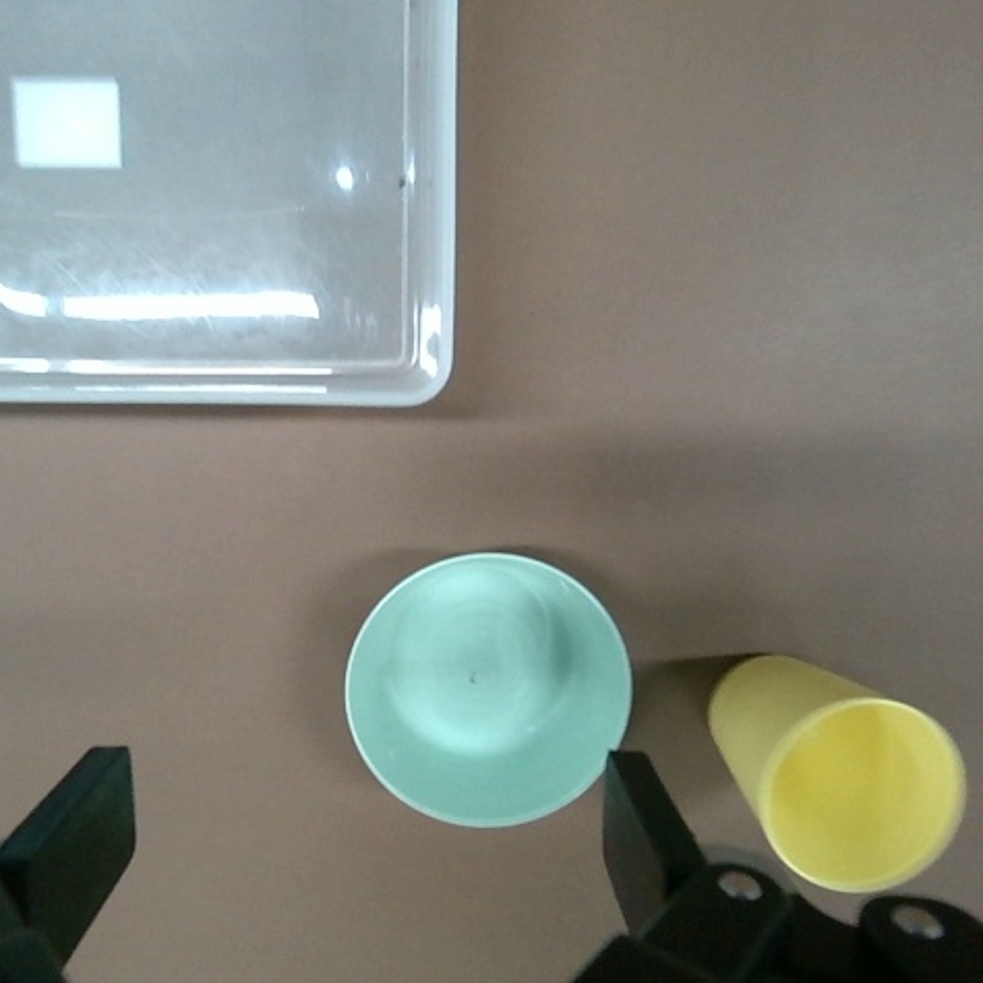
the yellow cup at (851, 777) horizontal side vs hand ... right
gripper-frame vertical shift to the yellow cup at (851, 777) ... 0.073 meters down
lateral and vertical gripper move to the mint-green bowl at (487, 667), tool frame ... 0.043 meters to the right; 0.038 meters down
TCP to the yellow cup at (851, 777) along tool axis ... 0.170 meters
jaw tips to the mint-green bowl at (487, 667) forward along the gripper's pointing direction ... 0.214 meters
